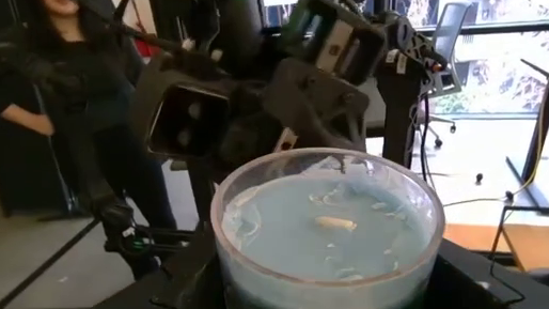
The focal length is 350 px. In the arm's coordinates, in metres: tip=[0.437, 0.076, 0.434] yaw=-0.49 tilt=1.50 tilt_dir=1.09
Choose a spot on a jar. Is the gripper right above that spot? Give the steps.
Jar: at (326, 248)
Spot straight below the gripper: (320, 233)
Offset right in the image ≈ -0.001 m
Offset up in the image ≈ -0.029 m
Image right, in the arm's axes = (cos(yaw), sin(yaw)) = (cos(-0.49), sin(-0.49)) = (0.882, -0.471)
Image up, in the arm's axes = (-sin(yaw), cos(yaw)) = (0.471, 0.882)
Move = offset right * image right + offset up * image up = -0.001 * (0.882, -0.471) + (-0.029) * (0.471, 0.882) = (-0.015, -0.025) m
Target = tip + move = (0.437, 0.076) + (-0.015, -0.025) = (0.422, 0.051) m
Distance to move = sqrt((-0.015)^2 + (-0.025)^2) = 0.029 m
Lined up (within 0.02 m)? 0.029 >= 0.02, so no
